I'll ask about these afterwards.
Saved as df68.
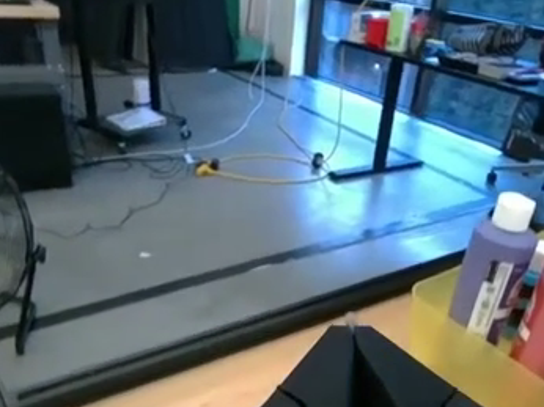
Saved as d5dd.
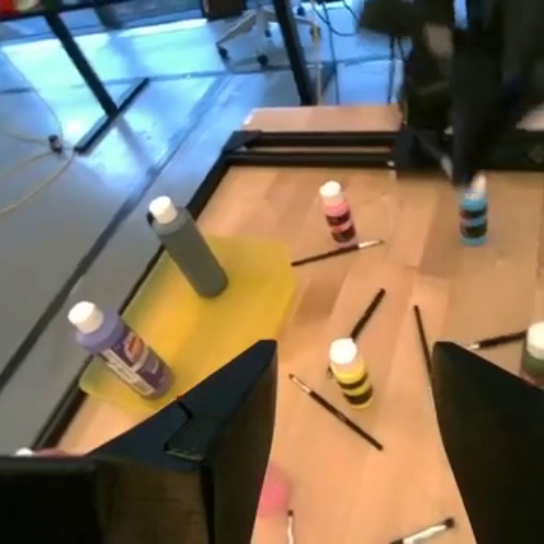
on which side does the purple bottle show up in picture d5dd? left
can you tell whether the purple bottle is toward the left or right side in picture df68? right
